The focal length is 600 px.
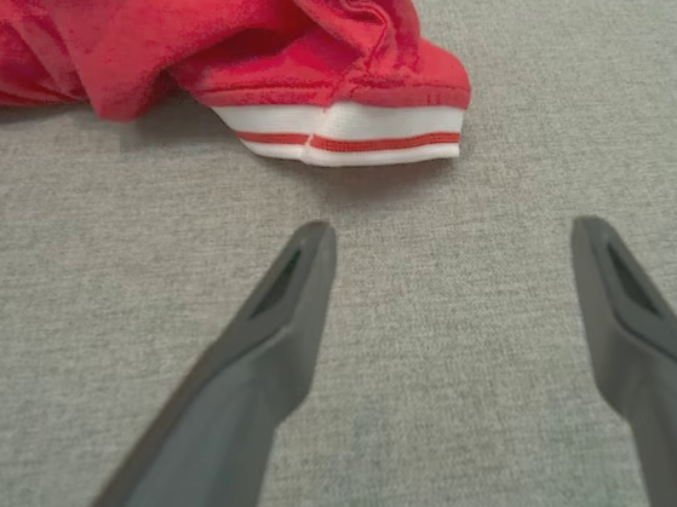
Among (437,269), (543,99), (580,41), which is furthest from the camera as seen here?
(580,41)

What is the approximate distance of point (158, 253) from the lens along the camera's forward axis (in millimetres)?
176

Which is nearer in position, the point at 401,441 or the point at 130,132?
the point at 401,441

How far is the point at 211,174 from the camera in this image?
0.193 meters

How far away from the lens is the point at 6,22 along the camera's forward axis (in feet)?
0.622

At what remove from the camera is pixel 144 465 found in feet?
0.226

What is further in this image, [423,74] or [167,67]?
[167,67]

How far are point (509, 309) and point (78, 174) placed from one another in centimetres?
13.8

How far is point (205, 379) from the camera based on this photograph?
0.078 metres

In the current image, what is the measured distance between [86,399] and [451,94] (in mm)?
119

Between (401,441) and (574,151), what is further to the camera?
(574,151)

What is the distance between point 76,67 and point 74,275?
2.54 inches

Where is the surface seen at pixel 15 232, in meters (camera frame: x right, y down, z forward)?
(-0.091, -0.007, 0.184)

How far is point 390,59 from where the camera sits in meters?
0.157

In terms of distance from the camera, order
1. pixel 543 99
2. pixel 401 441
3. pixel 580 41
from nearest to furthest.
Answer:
pixel 401 441
pixel 543 99
pixel 580 41

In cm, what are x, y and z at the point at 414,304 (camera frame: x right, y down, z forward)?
(2.1, 1.3, 16.1)

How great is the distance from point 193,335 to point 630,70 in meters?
0.185

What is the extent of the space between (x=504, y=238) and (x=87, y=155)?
0.135 m

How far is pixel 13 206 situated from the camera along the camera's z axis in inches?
7.52

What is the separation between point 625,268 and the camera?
87mm

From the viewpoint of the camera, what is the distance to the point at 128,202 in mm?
189

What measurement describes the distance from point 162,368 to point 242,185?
2.36 inches

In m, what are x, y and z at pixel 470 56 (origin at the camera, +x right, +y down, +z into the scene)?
(0.052, -0.078, 0.225)
